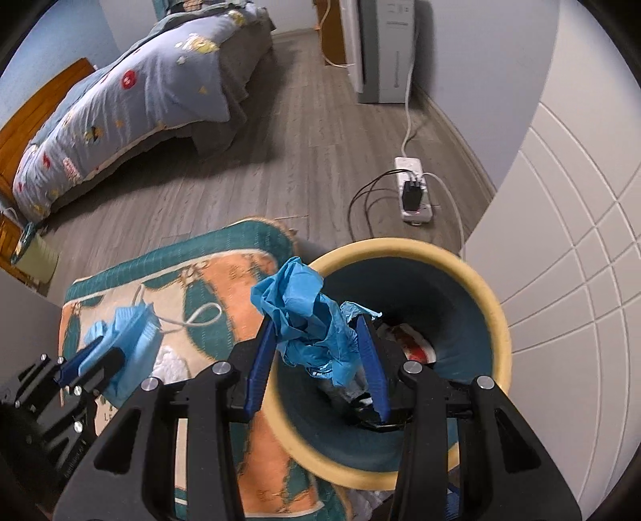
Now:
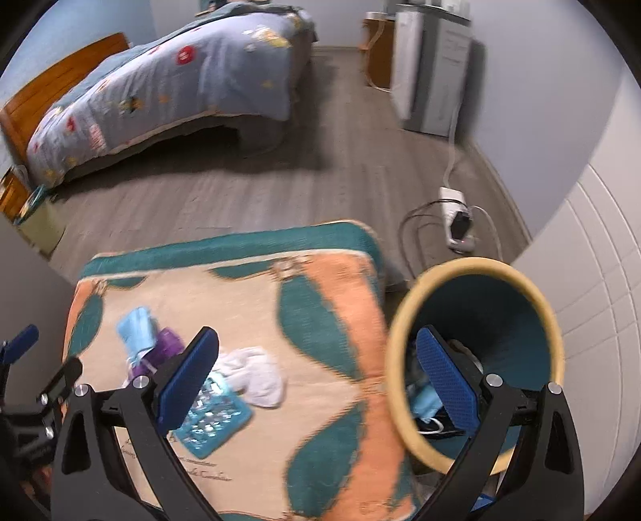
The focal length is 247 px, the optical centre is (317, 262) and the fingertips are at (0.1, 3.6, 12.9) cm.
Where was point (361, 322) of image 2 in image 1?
[246, 320]
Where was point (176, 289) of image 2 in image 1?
[123, 302]
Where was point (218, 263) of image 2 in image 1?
[146, 277]
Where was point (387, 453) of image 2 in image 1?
[273, 447]
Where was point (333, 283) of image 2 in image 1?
[225, 284]
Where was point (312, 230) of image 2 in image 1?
[215, 234]
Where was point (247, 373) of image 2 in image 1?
[162, 368]
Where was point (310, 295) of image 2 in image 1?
[207, 298]
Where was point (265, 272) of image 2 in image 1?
[176, 280]
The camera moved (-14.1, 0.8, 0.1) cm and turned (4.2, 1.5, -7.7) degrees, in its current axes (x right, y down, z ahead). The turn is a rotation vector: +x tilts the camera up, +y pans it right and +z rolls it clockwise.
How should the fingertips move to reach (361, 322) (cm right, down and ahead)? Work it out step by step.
In image 1: (246, 320)
Lens distortion: small
With the camera's turn undone = (246, 320) rotated by (-4.2, -1.5, 7.7) degrees = (229, 329)
Parallax in x = 229 - 361 = -132 px
Pixels from centre = 229 - 317 = -88 px
Depth = (focal length × move right - pixels from centre × move ahead) / parallax = (247 × (-14.1) - (-88) × 0.1) / (-132) = (-3482.7 - (-8.8)) / (-132) = -3473.9 / (-132) = 26.3 cm
Right of the camera ≈ 4.8 cm
Down from the camera ≈ 6.7 cm
From the fingertips = (right, down, depth) - fingertips = (4.8, 6.7, 26.3) - (0.1, 3.6, 12.9) = (4.7, 3.1, 13.4) cm
Between the fingers? no
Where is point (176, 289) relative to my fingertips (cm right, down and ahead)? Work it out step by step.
In image 1: (123, 302)
Lens distortion: too large to triangulate
Depth by eye ≈ 28.9 cm
Right of the camera ≈ -18.8 cm
Down from the camera ≈ 3.6 cm
From the fingertips = (right, down, depth) - fingertips = (-18.8, 3.6, 28.9) - (0.1, 3.6, 12.9) = (-18.9, 0.0, 16.0) cm
Between the fingers? no
